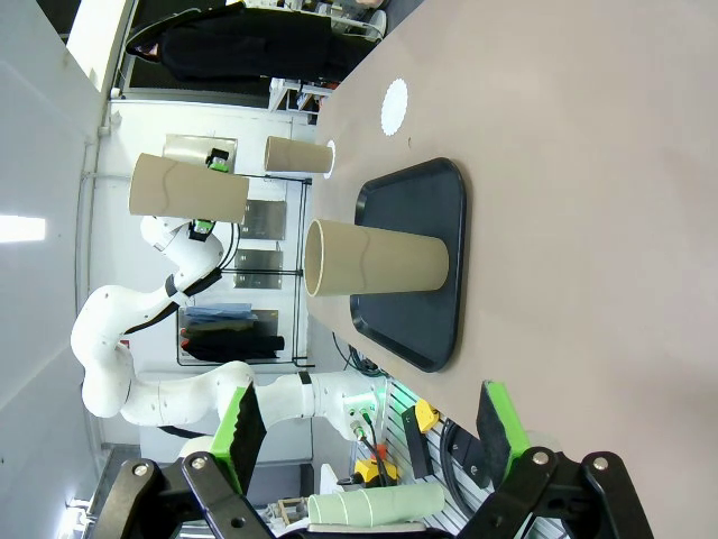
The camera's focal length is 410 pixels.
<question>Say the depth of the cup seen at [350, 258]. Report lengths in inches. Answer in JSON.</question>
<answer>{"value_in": 16.6}</answer>
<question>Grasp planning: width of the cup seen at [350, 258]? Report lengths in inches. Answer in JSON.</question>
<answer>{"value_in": 2.8}</answer>
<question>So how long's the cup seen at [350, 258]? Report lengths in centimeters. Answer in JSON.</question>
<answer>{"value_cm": 17.0}</answer>
